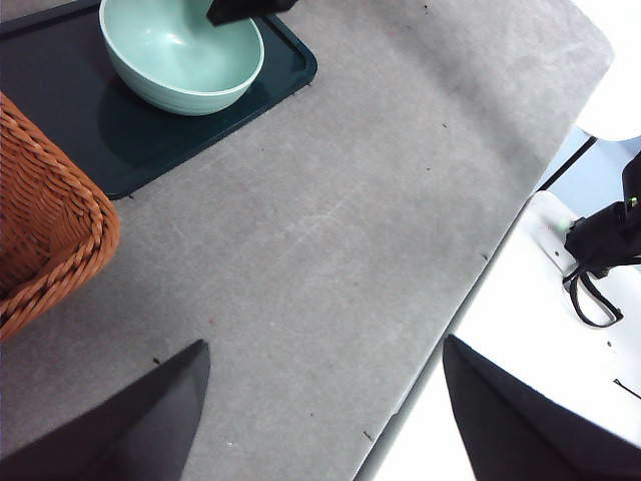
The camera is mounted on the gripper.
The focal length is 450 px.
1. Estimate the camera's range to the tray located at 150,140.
0.358 m.
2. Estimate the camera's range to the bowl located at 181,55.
0.402 m.
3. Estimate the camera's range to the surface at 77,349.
0.283 m.
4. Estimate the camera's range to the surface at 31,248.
0.290 m.
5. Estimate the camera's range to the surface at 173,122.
0.375 m.
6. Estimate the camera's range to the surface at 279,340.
0.337 m.
